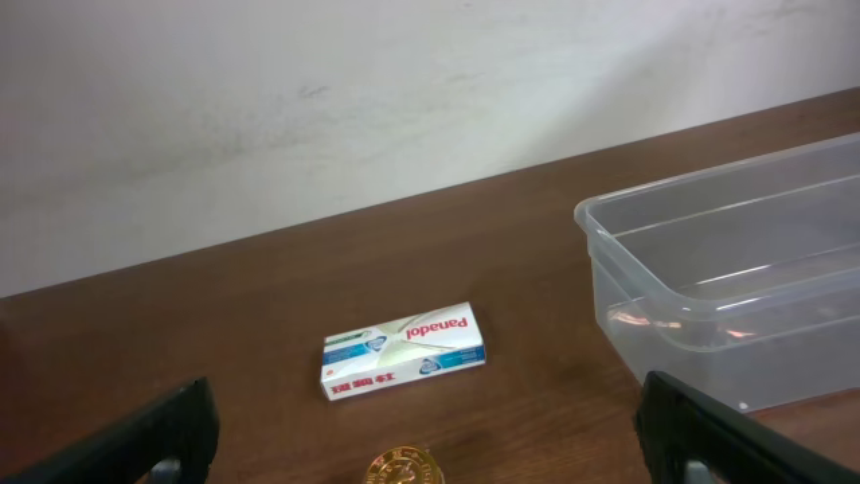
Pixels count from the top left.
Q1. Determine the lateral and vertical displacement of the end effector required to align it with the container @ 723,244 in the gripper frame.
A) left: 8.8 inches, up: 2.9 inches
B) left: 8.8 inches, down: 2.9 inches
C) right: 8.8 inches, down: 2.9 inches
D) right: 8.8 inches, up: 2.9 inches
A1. C

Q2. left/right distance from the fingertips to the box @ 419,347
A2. Left: 0.3 inches

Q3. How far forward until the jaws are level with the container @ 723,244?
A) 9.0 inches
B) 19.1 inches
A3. A

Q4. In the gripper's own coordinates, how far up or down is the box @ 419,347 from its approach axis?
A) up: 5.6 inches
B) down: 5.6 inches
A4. B

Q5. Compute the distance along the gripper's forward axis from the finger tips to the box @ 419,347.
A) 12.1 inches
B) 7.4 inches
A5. B

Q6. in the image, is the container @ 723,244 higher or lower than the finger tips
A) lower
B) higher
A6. B

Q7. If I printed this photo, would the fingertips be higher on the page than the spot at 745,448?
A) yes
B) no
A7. A

